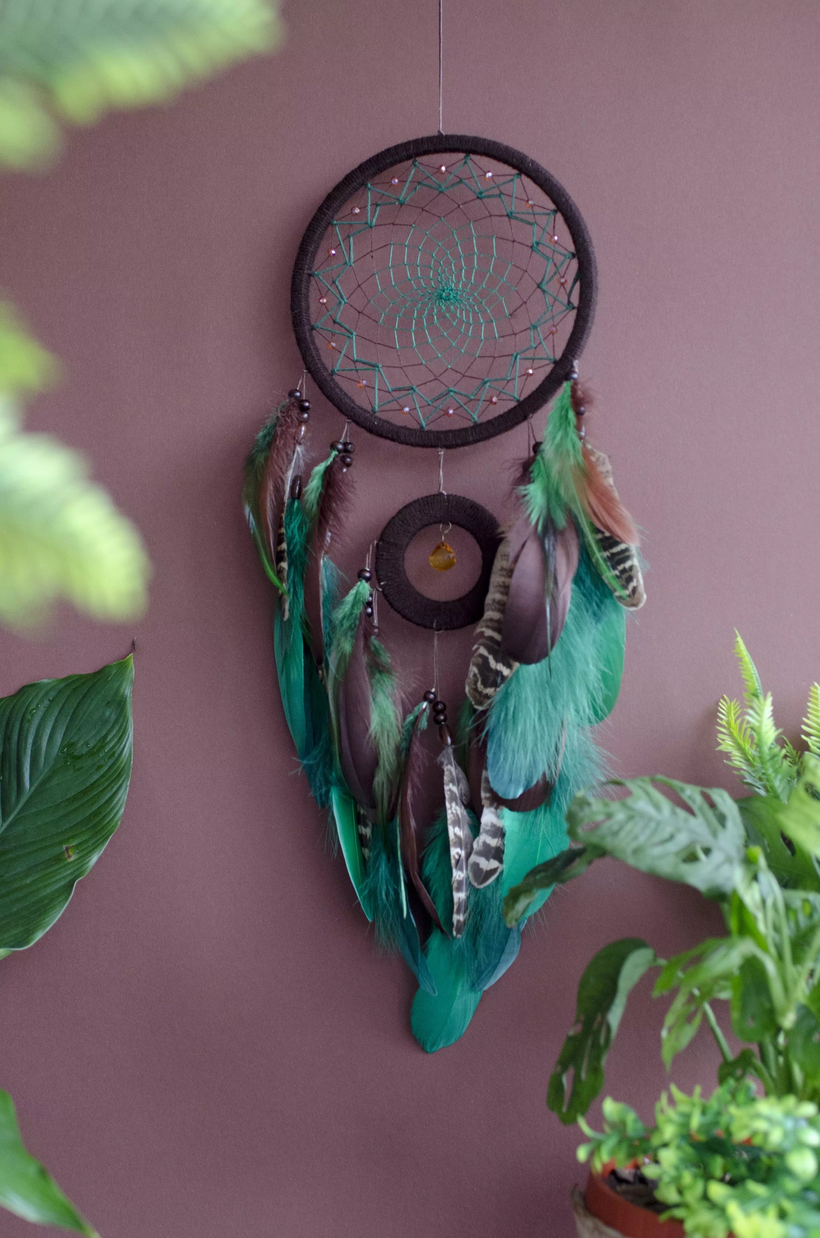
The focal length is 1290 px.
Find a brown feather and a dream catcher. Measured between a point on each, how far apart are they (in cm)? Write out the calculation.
Brown feather: pixel (411, 822), depth ≈ 80.0 cm
Dream catcher: pixel (547, 593), depth ≈ 75.9 cm
Difference across the image ≈ 16.2 cm
Depth difference = 80.0 - 75.9 = 4.1 cm
Distance = √(difference across the image² + depth difference²) = √(16.2² + 4.1²) = 16.7 cm
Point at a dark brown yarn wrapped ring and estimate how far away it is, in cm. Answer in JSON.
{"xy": [403, 540], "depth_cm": 83.3}
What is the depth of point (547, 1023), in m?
0.83
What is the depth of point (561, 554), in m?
0.77
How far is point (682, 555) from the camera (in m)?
0.84
